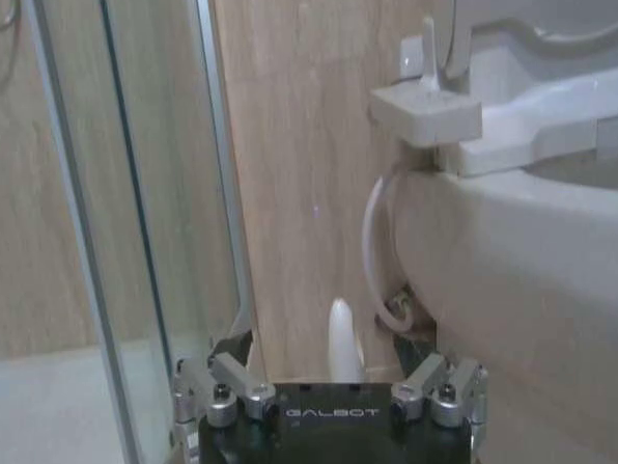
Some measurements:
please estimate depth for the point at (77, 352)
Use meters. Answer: 0.88 meters
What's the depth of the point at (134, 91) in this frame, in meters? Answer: 0.44 meters
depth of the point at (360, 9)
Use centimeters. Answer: 76 centimeters
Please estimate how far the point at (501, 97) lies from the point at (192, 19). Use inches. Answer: 23 inches
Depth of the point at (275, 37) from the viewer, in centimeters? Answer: 76 centimeters
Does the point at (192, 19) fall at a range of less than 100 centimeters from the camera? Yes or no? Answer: yes
